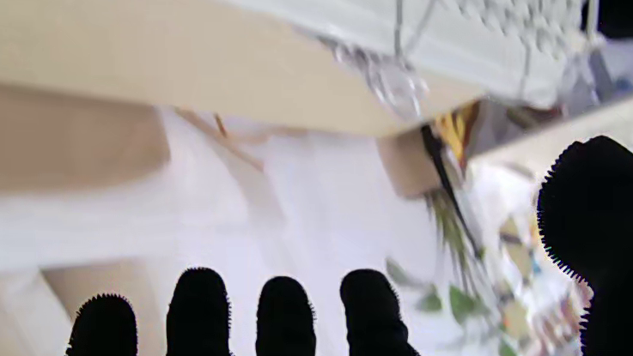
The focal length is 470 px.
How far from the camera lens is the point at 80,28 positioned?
1.239 feet

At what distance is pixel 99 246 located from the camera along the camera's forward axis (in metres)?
0.417

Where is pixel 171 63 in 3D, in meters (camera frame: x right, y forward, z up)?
(-0.140, 0.461, 0.110)

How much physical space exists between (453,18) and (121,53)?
0.314 m

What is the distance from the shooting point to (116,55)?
1.393ft

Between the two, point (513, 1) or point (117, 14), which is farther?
point (117, 14)

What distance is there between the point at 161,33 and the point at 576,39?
0.319 meters

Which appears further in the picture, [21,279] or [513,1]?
[21,279]

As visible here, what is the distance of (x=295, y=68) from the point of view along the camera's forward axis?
0.541m

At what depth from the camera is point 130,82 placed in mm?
470

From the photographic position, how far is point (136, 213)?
456 millimetres

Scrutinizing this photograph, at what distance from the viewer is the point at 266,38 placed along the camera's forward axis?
0.461m

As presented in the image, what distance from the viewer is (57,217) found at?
15.56 inches

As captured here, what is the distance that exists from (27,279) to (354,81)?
435mm

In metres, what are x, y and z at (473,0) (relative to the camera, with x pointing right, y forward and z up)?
(0.075, 0.224, 0.084)

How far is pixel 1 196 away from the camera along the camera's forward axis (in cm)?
36.6

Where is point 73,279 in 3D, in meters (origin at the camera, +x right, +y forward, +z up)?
(-0.203, 0.392, -0.085)

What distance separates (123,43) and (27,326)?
242 millimetres

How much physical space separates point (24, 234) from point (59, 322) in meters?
0.075

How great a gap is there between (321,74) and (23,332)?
402 mm

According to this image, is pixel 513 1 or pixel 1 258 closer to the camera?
pixel 513 1
